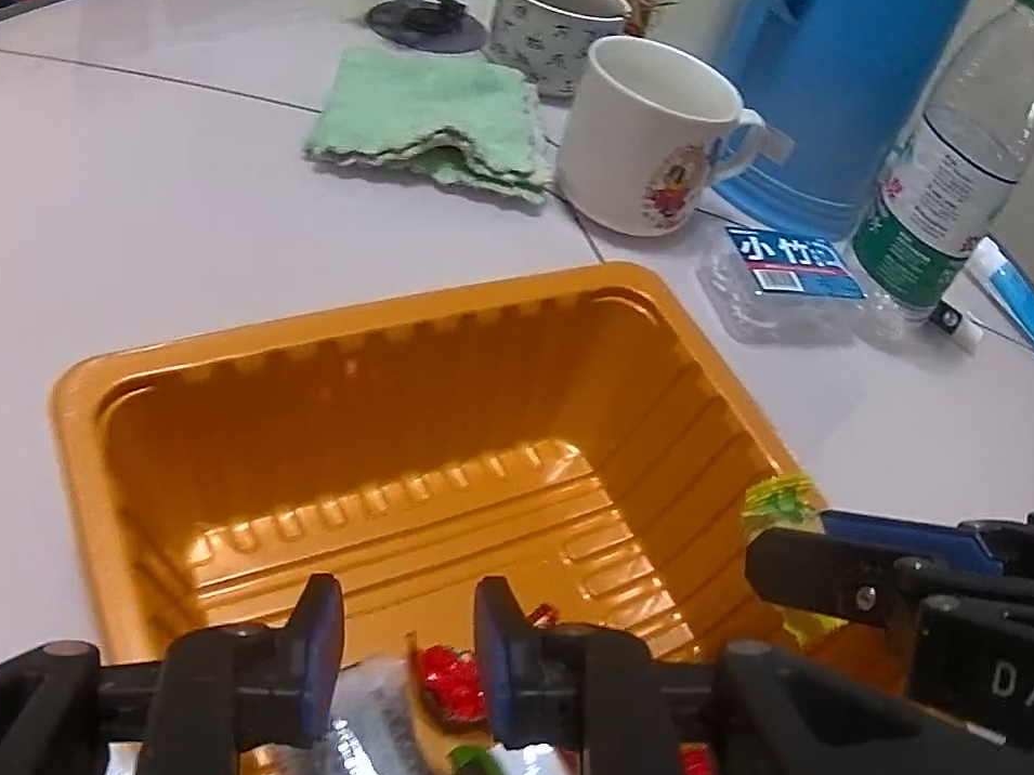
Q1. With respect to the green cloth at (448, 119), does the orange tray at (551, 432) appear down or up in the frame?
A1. Down.

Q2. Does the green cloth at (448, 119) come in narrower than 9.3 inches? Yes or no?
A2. Yes.

